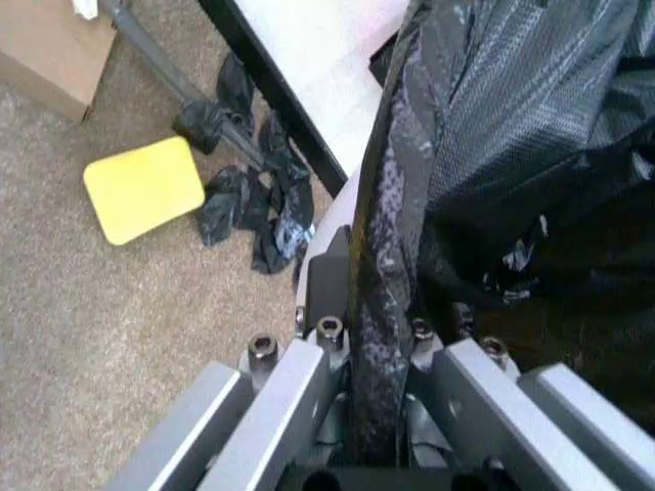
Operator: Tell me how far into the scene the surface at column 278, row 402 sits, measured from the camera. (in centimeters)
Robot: The surface at column 278, row 402 sits about 6.9 centimeters away.
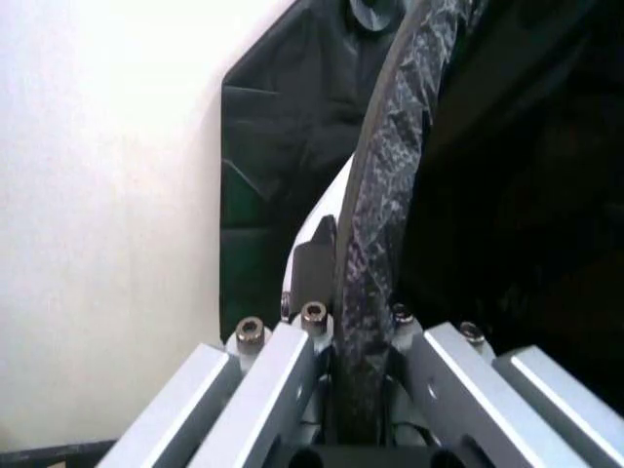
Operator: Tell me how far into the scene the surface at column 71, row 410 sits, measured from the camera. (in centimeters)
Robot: The surface at column 71, row 410 sits about 42.9 centimeters away.
